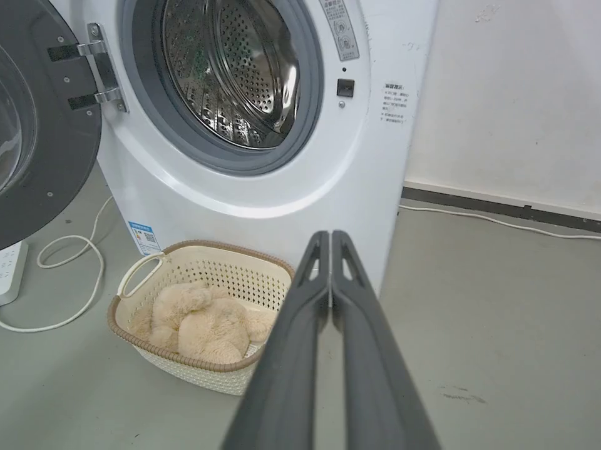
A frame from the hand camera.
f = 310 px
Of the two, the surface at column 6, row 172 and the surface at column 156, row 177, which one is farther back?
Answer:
the surface at column 156, row 177
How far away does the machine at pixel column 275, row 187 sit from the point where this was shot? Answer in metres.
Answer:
0.546 meters
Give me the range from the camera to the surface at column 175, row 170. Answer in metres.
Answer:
0.615 meters
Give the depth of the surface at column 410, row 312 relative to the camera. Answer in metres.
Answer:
0.694 meters
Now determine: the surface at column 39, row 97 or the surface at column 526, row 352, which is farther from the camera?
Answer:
the surface at column 526, row 352
